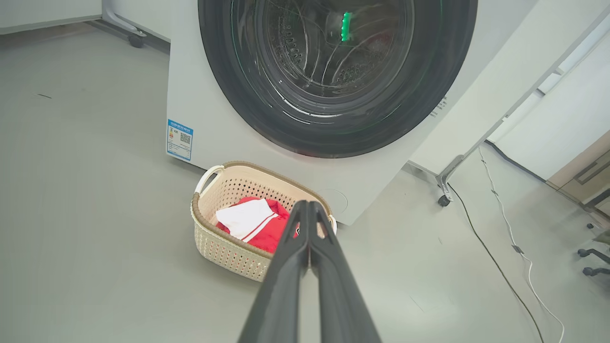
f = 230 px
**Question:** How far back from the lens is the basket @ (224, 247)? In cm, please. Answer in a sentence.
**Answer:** The scene depth at the basket @ (224, 247) is 43.6 cm.

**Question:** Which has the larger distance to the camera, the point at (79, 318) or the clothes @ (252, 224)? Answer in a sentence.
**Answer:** Of the point at (79, 318) and the clothes @ (252, 224), the one farther from the camera is the clothes @ (252, 224).

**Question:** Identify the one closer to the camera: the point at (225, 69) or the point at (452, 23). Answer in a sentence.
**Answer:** Measured from the camera, the closer of the point at (225, 69) and the point at (452, 23) is the point at (452, 23).

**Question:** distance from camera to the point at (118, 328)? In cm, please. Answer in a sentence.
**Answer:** From the look of it, the point at (118, 328) is 33.9 cm from the camera.

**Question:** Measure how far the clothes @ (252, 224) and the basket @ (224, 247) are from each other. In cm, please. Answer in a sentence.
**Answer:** Going straight from the clothes @ (252, 224) to the basket @ (224, 247) covers 8.1 cm.

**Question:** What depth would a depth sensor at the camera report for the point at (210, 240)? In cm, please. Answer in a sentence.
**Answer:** The range from the camera to the point at (210, 240) is 43.3 cm.

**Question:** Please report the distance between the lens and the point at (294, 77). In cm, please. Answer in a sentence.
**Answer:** The point at (294, 77) appears at a camera distance of 50.2 cm.

